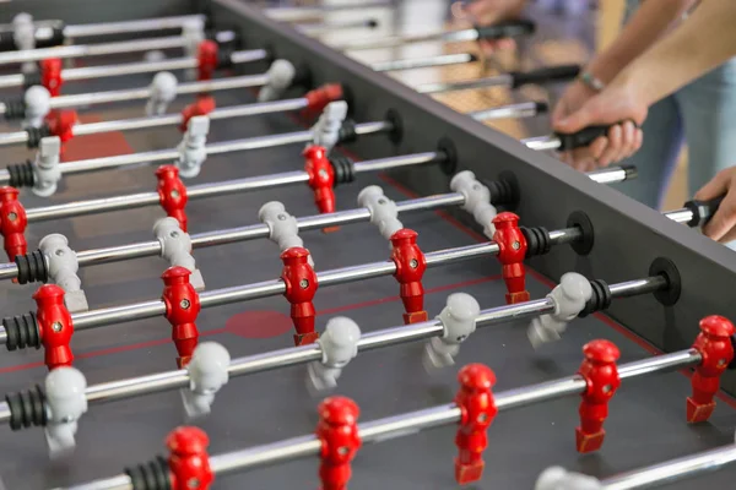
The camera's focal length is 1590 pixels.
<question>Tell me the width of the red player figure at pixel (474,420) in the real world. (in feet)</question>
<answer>0.1 feet</answer>
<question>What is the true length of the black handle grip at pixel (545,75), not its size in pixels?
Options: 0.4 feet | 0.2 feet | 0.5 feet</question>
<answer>0.4 feet</answer>
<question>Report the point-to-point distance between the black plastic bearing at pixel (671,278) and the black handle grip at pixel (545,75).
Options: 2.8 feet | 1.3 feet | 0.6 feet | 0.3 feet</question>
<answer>2.8 feet</answer>
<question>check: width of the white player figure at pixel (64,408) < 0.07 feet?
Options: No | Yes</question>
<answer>No</answer>
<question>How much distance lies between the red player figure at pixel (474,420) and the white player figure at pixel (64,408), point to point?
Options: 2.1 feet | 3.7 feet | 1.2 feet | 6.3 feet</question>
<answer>1.2 feet</answer>
